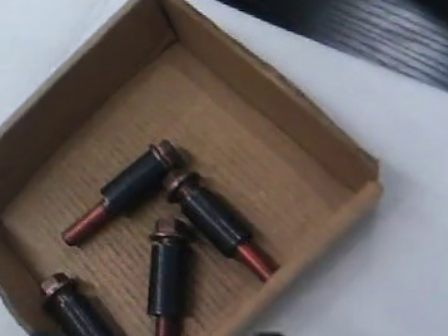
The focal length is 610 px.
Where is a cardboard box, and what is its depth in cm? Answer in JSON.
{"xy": [160, 74], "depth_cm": 33.9}
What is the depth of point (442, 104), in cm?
29.2
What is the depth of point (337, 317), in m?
0.28
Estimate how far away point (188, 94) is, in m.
0.33
